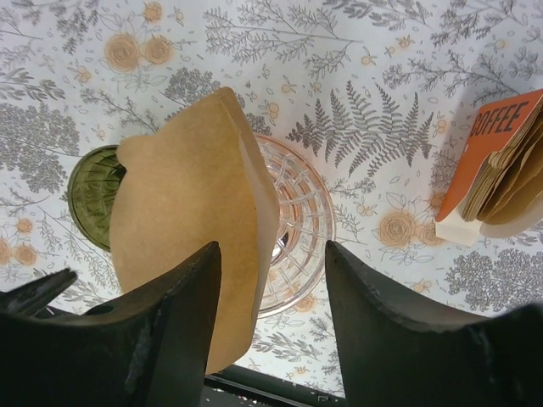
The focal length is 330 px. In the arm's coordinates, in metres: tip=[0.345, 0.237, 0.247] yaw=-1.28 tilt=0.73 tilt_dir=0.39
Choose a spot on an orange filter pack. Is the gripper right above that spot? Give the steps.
Orange filter pack: pixel (488, 156)
Where the gripper would land: (270, 250)
Gap right in the image ≈ 0.164 m
Gap up in the image ≈ 0.041 m
Image right, in the arm's axes = (cos(yaw), sin(yaw)) = (cos(-1.28), sin(-1.28)) = (0.287, -0.958)
Image up, in the arm's axes = (-sin(yaw), cos(yaw)) = (0.958, 0.287)
Move = gap right × image right + gap up × image up = 0.164 × (0.287, -0.958) + 0.041 × (0.958, 0.287) = (0.086, -0.145) m
Goal = tip + move = (0.345, 0.237) + (0.086, -0.145) = (0.431, 0.092) m
Length of the move = √(0.086² + (-0.145)²) = 0.169 m
Lined up (within 0.02 m)? 0.169 ≥ 0.02, so no
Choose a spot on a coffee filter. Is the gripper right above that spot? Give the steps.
Coffee filter: pixel (182, 220)
Where the gripper would land: (270, 250)
Gap right in the image ≈ -0.037 m
Gap up in the image ≈ 0.014 m
Image right, in the arm's axes = (cos(yaw), sin(yaw)) = (cos(-1.28), sin(-1.28)) = (0.287, -0.958)
Image up, in the arm's axes = (-sin(yaw), cos(yaw)) = (0.958, 0.287)
Move = gap right × image right + gap up × image up = -0.037 × (0.287, -0.958) + 0.014 × (0.958, 0.287) = (0.003, 0.039) m
Goal = tip + move = (0.345, 0.237) + (0.003, 0.039) = (0.348, 0.276) m
Length of the move = √(0.003² + 0.039²) = 0.039 m
Lined up (within 0.02 m)? 0.039 ≥ 0.02, so no
